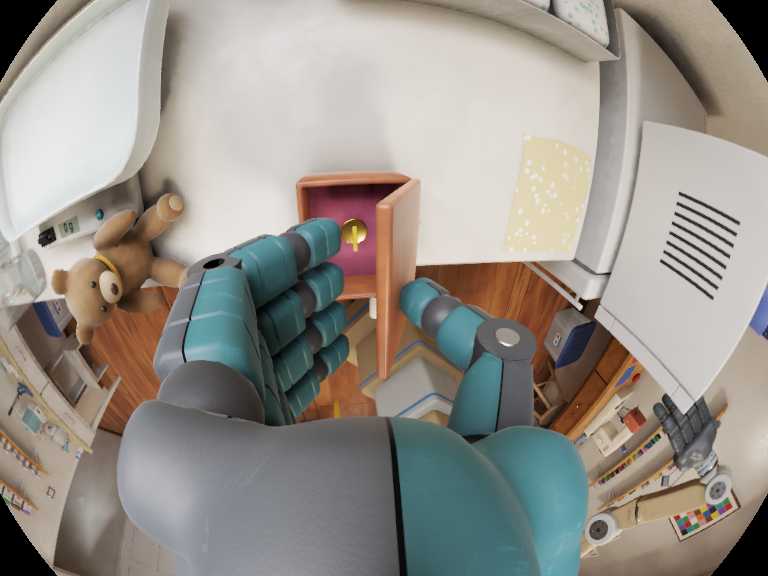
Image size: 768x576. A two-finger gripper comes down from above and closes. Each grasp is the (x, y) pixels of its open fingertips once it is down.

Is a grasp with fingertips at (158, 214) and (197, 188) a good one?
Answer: No

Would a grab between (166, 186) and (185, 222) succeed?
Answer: Yes

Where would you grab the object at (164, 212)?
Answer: [[158, 189], [195, 218]]

